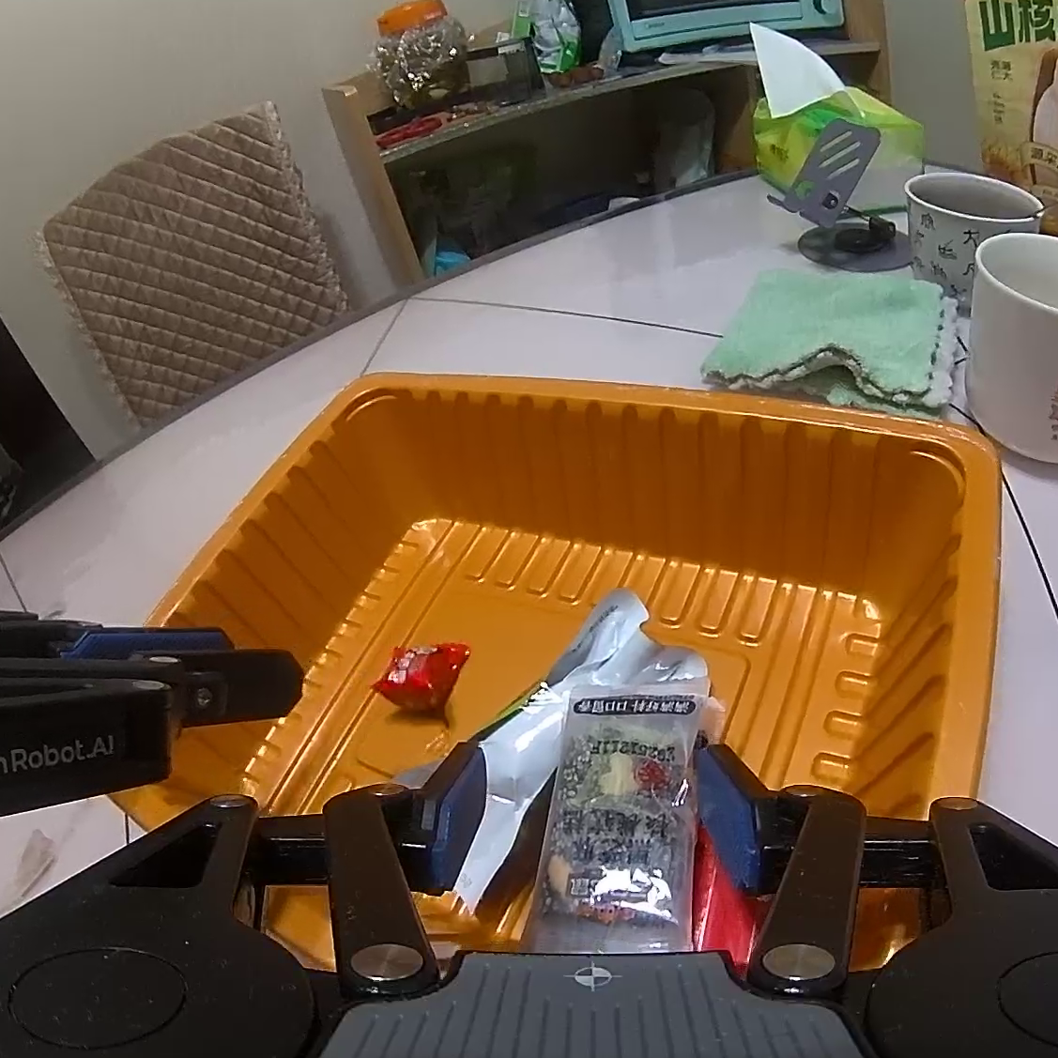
**Question:** the small red candy, width
Report lengths in centimetres. Return JSON.
**Answer:** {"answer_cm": 2.5}

**Question:** At what distance from the camera does the padded chair appear, in centimetres? Return JSON.
**Answer:** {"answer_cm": 86.0}

**Question:** In this image, which is closer: the small red candy or the red wrapper? Return JSON.
**Answer:** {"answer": "red wrapper"}

**Question:** Along the viewing direction, how far away is the orange ribbed plastic tray, in centimetres? Return JSON.
**Answer:** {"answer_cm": 22.4}

**Question:** Between the white-and-green pouch seen at (594, 656) and the green cloth seen at (838, 342), how far is it, in centimetres? Return JSON.
**Answer:** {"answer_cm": 20.5}

